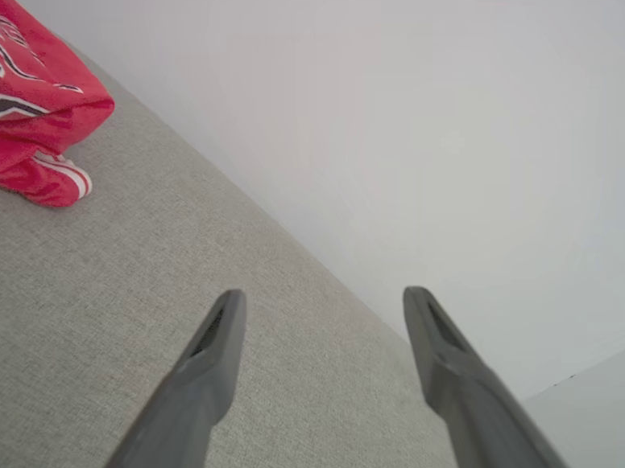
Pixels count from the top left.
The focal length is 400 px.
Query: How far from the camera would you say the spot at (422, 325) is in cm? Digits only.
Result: 8.7
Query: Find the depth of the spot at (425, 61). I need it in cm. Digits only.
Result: 51.0
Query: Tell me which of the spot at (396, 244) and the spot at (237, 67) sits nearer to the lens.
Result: spot at (237, 67)
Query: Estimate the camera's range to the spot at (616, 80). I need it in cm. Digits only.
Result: 50.1
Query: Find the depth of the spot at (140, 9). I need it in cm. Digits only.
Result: 51.0
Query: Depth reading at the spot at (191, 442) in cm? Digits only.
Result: 6.7
